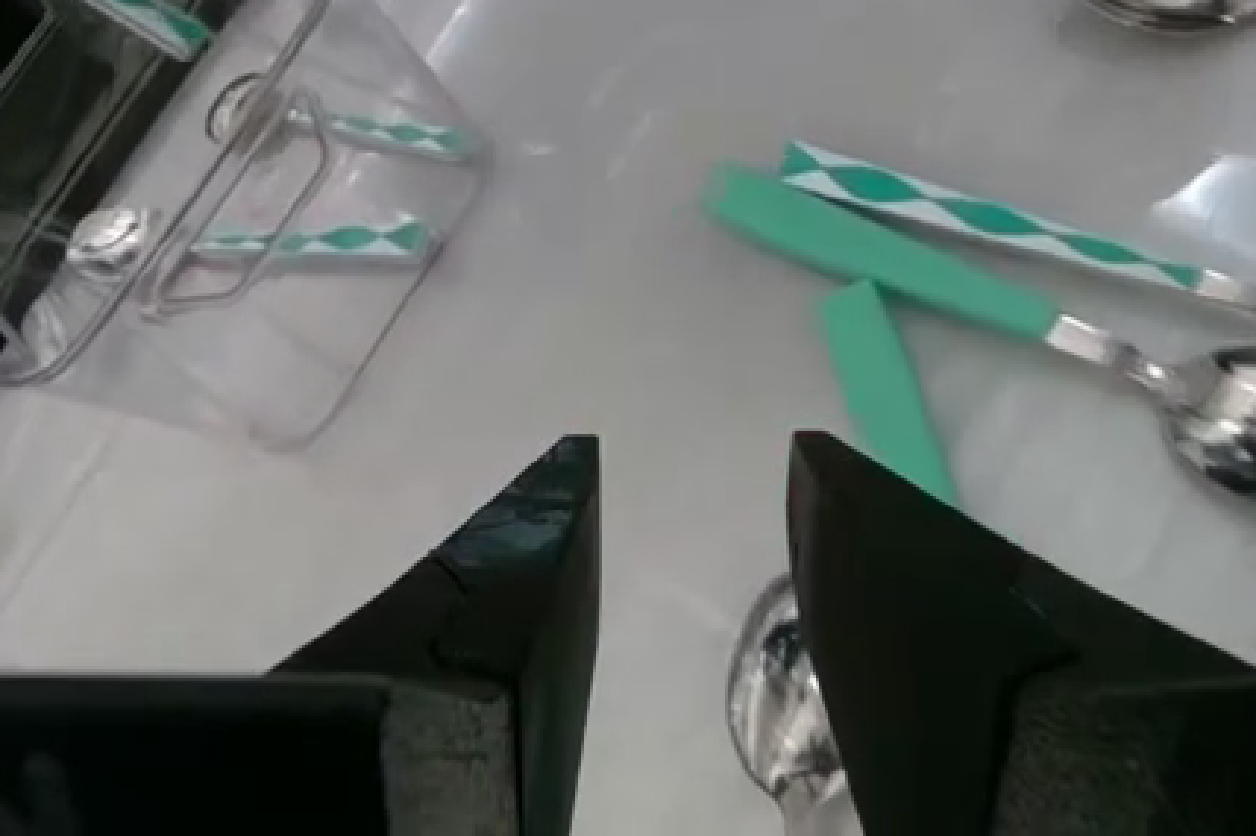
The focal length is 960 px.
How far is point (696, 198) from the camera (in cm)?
31.9
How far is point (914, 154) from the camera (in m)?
0.287
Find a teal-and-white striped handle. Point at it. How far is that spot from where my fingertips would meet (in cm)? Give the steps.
Where the fingertips would meet: at (680, 481), depth ≈ 11.0 cm
Teal-and-white striped handle: at (849, 180), depth ≈ 28.2 cm
Forward = object depth - fingertip depth = 28.2 - 11.0 = 17.2 cm
Right of the fingertips ≈ 6.6 cm
Down from the fingertips ≈ -5.9 cm
Total distance = sqrt(forward^2 + right^2 + down^2) = sqrt(17.2^2 + 6.6^2 + (-5.9)^2) = 19.3 cm
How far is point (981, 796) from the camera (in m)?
0.061
